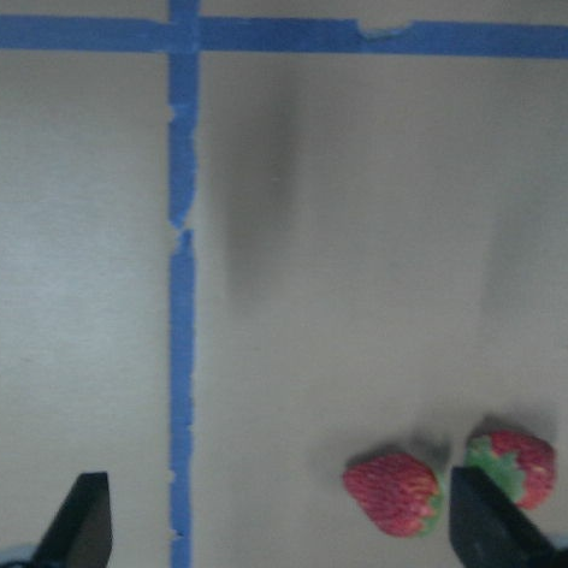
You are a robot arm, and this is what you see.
Question: What depth does the camera see the strawberry at [398, 492] at? Reply in plain English.
Answer: Around 21.5 cm.

Question: Could you tell me the width of the strawberry at [398, 492]? Reply in plain English.
Answer: Approximately 3.1 cm.

